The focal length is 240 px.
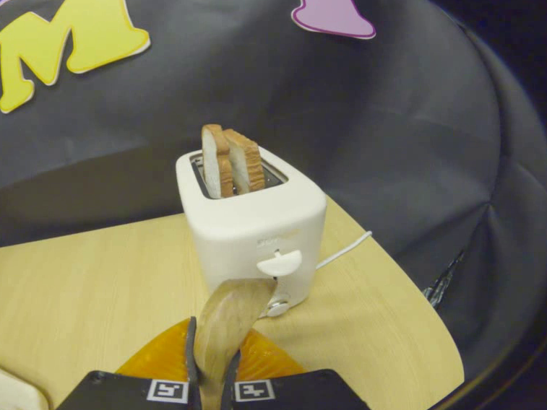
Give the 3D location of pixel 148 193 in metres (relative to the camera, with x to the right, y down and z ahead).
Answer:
(-0.227, -0.031, 0.397)

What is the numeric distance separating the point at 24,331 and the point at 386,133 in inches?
29.79

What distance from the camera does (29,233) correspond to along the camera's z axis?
13.95 inches

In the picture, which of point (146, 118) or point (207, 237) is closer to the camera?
point (207, 237)

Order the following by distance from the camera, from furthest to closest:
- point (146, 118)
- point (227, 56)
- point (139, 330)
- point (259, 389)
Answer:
point (146, 118) → point (227, 56) → point (139, 330) → point (259, 389)

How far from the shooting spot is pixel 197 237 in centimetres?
17.4

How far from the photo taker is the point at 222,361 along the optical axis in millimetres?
82

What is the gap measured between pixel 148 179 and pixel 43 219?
30.8 centimetres

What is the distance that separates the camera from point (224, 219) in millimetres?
176

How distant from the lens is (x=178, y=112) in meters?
0.314

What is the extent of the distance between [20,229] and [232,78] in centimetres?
64.0

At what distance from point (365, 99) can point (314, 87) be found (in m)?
0.106

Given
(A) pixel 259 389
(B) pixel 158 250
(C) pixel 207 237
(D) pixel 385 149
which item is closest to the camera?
(A) pixel 259 389

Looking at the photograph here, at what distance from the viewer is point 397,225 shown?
0.504 m

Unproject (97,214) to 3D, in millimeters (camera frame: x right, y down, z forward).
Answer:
(-356, 11, 390)

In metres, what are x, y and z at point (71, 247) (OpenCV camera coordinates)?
(-0.401, 0.089, 0.346)

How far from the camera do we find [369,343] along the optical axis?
22.6 cm

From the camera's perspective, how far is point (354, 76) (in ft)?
1.112

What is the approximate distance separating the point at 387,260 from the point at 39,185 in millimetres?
671

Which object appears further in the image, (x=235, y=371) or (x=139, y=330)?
(x=139, y=330)

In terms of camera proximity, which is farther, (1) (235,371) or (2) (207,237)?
(2) (207,237)

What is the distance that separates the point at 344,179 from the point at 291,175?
11.77 inches

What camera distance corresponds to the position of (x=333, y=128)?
16.21 inches
